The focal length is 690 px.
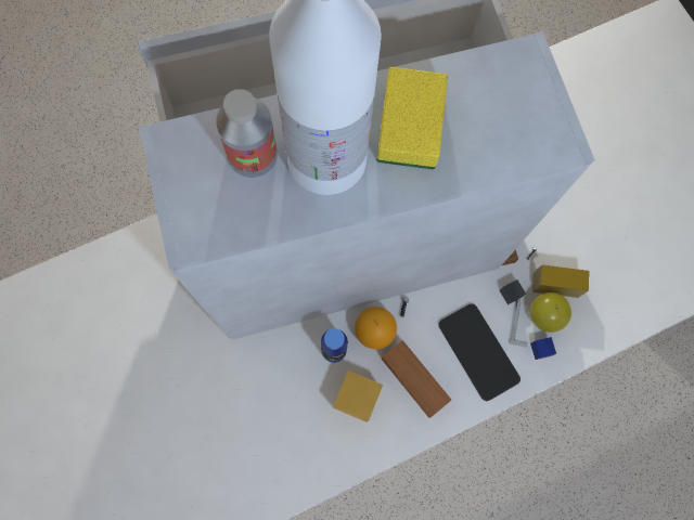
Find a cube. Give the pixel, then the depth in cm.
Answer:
(512, 291), 116.2 cm

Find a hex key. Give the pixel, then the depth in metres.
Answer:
(515, 326), 1.167 metres

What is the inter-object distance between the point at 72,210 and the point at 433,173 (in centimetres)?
170.5

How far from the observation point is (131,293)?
1176 mm

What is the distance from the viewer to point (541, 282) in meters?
1.14

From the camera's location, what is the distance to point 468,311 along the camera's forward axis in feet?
3.84

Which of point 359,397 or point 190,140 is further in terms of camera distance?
point 359,397

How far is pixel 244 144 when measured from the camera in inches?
26.84

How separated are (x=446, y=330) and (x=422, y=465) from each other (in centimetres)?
95.2

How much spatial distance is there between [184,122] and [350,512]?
1.47 metres

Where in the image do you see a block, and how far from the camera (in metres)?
[561,281], 1.144 metres

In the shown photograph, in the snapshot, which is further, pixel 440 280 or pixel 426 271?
pixel 440 280

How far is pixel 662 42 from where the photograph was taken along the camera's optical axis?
4.374ft

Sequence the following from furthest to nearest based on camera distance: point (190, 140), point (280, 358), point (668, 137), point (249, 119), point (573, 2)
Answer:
point (573, 2) → point (668, 137) → point (280, 358) → point (190, 140) → point (249, 119)

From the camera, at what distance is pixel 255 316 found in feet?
3.41

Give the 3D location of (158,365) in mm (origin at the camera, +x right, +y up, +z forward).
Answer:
(-310, -174, 1143)

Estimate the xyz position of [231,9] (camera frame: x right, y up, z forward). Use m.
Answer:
(-0.398, 0.864, 2.388)

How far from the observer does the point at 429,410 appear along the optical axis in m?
1.11

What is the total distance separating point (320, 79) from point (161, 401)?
2.483ft

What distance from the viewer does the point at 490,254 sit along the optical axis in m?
1.07

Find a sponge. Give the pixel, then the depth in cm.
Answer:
[412,118], 74.5 cm
